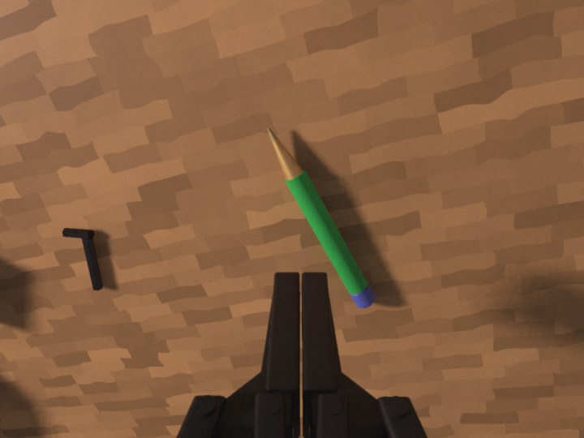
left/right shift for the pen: right by 1.0 cm
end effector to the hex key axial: 5.1 cm
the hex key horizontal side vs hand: left
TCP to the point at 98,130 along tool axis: 6.5 cm
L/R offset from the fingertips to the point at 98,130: left by 9.0 cm
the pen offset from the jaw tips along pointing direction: 3.7 cm
